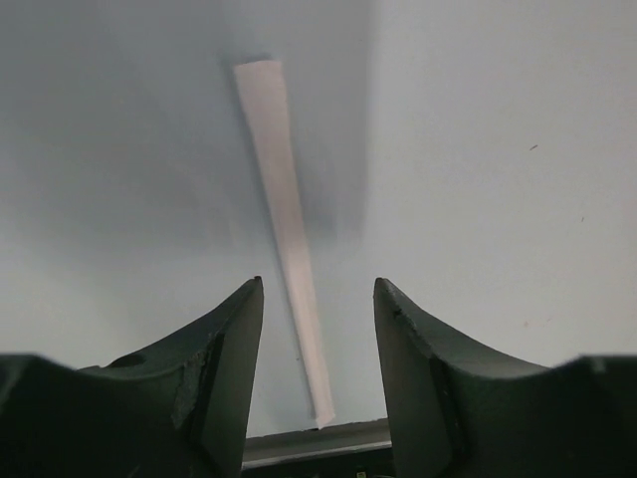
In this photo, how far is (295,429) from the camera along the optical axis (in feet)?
0.933

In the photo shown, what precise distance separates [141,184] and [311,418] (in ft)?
0.681

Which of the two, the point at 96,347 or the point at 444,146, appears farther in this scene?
the point at 96,347

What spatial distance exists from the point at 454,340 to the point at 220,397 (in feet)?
0.179

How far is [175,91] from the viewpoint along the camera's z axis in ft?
0.408

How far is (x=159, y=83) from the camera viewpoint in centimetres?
12.2

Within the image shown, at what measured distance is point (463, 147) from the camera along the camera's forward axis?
0.153 metres

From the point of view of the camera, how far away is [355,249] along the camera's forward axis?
0.587 feet

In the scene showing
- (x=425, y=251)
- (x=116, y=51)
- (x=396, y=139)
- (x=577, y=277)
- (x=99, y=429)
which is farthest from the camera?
(x=577, y=277)

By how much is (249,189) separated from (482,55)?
95mm

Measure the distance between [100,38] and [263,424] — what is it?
249mm

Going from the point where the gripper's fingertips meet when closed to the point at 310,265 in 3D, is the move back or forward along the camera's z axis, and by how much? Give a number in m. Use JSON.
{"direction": "forward", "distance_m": 0.031}

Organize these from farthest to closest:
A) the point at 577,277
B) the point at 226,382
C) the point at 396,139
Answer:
the point at 577,277 > the point at 396,139 > the point at 226,382

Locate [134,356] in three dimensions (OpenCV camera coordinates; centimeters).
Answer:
(-3.9, 2.4, 8.0)

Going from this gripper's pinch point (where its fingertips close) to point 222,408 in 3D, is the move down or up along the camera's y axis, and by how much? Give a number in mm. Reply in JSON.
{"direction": "down", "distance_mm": 20}

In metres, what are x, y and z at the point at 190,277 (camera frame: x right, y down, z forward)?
(-0.059, 0.016, 0.176)

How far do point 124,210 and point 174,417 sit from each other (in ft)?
0.364

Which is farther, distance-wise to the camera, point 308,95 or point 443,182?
point 443,182

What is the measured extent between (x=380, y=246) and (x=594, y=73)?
0.341 feet

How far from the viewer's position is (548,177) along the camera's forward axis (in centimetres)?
16.8

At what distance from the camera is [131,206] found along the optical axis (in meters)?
0.149

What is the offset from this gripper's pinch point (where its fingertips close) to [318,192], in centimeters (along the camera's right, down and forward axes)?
(0.0, -3.8, 0.7)

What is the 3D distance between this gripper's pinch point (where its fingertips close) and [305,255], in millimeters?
30

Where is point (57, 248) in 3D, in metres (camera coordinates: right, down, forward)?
(-0.107, 0.003, 0.156)

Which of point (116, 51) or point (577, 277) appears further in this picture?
point (577, 277)

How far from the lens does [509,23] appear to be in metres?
0.125

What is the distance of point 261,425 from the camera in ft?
0.896
